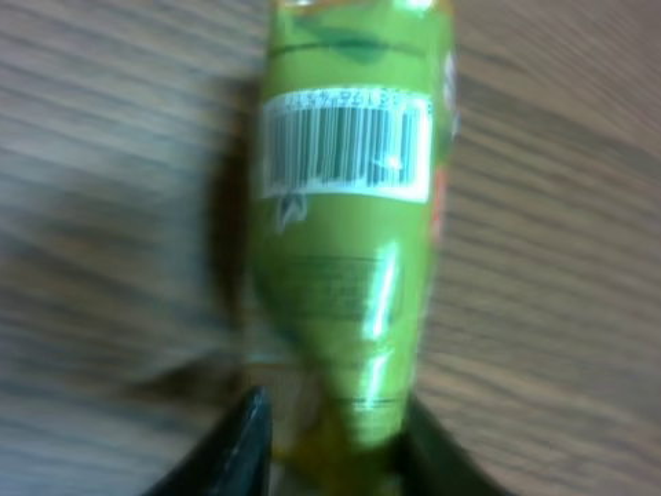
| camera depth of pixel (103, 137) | 12 centimeters. |
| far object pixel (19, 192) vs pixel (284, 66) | Pixel (19, 192). |
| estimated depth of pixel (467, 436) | 17 centimeters. |
